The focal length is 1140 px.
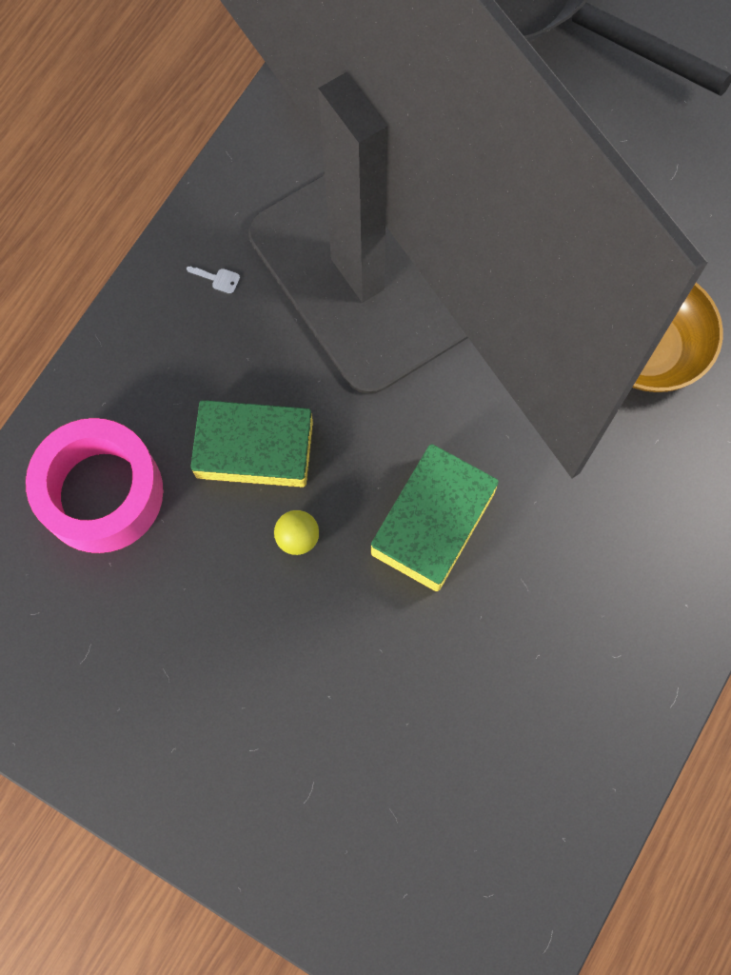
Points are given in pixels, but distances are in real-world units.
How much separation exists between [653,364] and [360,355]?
27.6 centimetres

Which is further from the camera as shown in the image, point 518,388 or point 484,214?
point 518,388

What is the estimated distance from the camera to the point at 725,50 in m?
1.172

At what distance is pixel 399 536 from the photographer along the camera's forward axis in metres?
0.994

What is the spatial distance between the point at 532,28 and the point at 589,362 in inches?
22.92

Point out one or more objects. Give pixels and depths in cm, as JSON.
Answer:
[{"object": "ball", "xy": [296, 532], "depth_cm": 99.5}, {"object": "sponge", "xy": [433, 517], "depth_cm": 99.9}]

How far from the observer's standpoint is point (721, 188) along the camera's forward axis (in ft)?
3.704

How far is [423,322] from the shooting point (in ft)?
3.546

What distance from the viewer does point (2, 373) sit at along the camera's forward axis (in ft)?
6.766

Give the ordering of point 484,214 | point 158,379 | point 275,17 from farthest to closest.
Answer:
point 158,379 → point 275,17 → point 484,214

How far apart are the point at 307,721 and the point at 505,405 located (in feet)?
1.124

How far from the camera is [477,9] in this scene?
61.2 centimetres

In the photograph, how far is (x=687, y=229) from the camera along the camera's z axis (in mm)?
1117

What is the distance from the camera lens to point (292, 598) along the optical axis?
1.019 m

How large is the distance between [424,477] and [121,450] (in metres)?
0.272

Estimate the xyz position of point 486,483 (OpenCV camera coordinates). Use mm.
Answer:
(107, -4, 1007)

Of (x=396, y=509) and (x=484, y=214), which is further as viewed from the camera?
(x=396, y=509)

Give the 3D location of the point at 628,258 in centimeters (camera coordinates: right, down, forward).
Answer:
(14.2, -12.4, 61.8)
